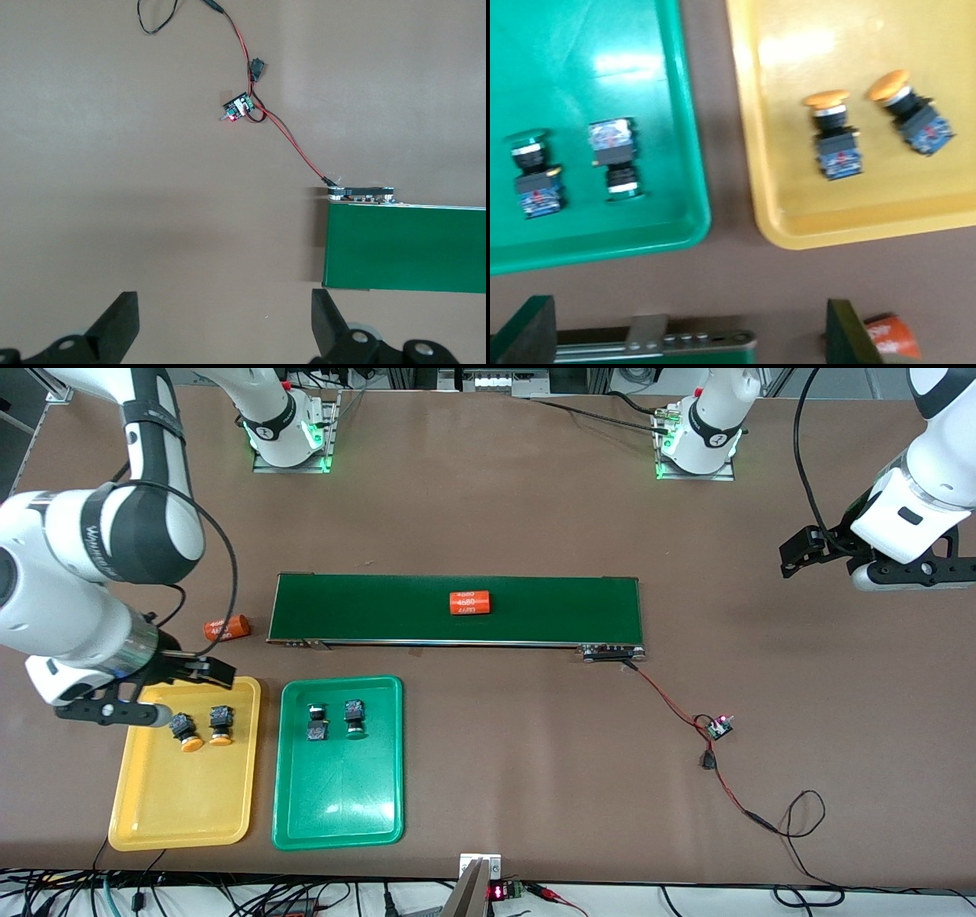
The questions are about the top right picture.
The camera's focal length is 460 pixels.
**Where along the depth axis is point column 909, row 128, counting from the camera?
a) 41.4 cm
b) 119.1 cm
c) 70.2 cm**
a) 41.4 cm

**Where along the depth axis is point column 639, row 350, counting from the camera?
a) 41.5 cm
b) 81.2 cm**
a) 41.5 cm

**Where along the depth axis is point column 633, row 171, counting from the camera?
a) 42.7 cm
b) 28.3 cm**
a) 42.7 cm

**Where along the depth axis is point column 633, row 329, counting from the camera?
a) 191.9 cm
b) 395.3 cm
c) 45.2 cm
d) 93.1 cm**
c) 45.2 cm

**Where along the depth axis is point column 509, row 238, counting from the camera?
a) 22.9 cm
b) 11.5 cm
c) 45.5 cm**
c) 45.5 cm

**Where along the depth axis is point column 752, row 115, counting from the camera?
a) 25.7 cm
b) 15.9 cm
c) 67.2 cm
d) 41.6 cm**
d) 41.6 cm

